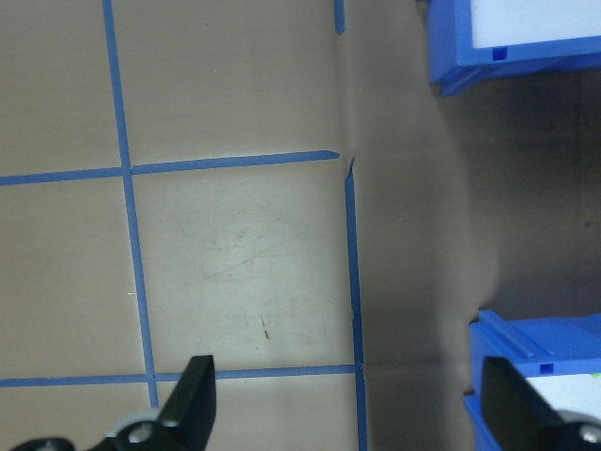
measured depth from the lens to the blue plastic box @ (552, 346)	0.37 meters.
